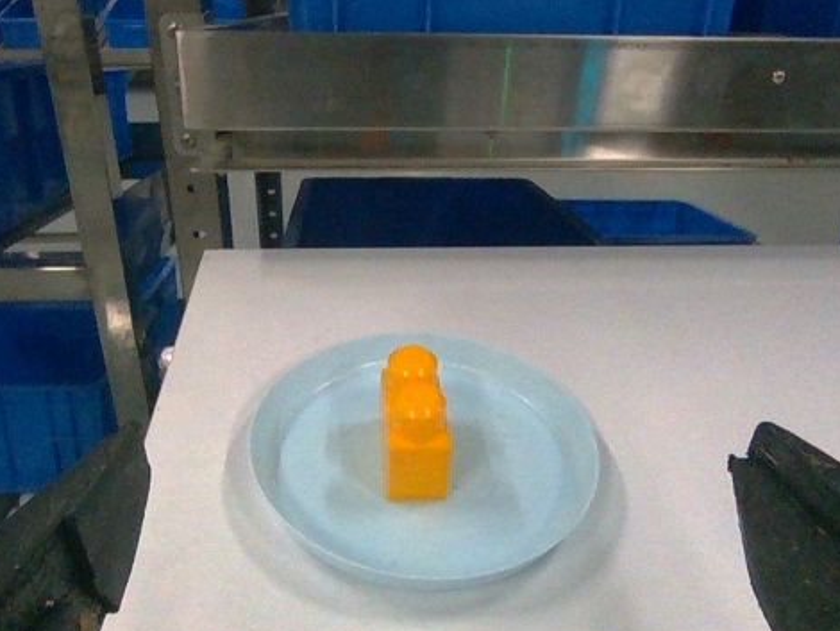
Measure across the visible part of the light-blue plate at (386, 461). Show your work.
Actual size ≈ 17.5 cm
Endpoints: (252, 461), (597, 461)
Size in the image = 597 − 252 = 345 px
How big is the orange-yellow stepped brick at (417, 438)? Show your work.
Actual size ≈ 7.6 cm
Endpoints: (413, 345), (420, 499)
Size in the image = √((420 − 413)² + (499 − 345)²) = 154 px
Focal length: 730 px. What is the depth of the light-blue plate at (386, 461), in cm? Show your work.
Distance = focal length × actual size / size in the image = 730 × 17.5 / 345 = 37.0 cm
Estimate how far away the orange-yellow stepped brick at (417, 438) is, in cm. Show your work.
Distance = focal length × actual size / size in the image = 730 × 7.6 / 154 = 36.0 cm
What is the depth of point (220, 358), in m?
0.47
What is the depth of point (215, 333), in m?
0.49
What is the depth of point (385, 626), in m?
0.30
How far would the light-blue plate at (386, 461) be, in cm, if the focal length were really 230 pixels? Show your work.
Distance = focal length × actual size / size in the image = 230 × 17.5 / 345 = 11.7 cm
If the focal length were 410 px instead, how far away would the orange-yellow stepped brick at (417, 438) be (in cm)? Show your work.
Distance = focal length × actual size / size in the image = 410 × 7.6 / 154 = 20.2 cm
